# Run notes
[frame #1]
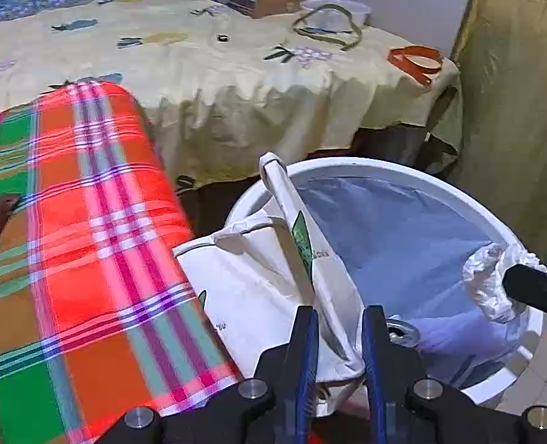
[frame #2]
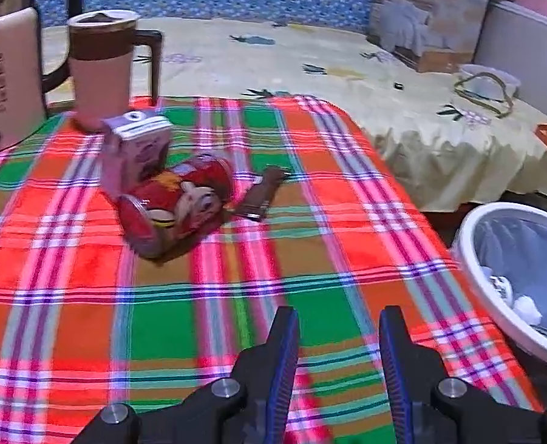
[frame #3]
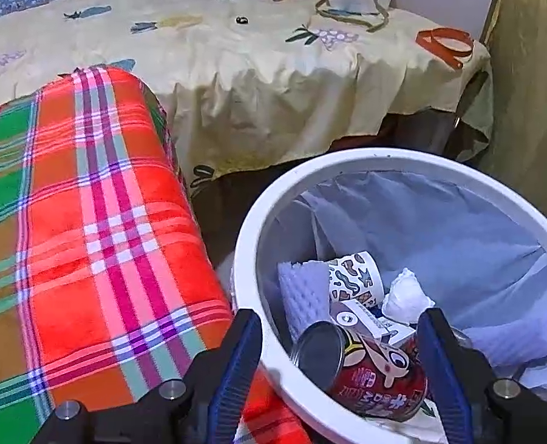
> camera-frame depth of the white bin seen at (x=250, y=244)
0.211m.
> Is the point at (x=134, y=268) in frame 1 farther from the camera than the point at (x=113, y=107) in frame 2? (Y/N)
N.
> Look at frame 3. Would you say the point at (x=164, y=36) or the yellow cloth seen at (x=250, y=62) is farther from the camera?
The point at (x=164, y=36).
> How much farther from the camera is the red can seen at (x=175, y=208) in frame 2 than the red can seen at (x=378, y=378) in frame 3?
0.053m.
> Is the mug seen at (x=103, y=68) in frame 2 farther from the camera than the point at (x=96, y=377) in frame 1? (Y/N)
Y.
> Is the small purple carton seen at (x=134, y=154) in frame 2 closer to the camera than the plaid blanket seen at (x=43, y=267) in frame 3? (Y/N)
N.
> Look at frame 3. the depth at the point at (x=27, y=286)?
0.182m.
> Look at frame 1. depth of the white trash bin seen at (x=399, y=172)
0.337m.
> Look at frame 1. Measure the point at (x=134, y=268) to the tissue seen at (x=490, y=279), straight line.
0.208m.
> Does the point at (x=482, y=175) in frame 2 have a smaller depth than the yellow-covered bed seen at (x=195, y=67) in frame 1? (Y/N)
N.
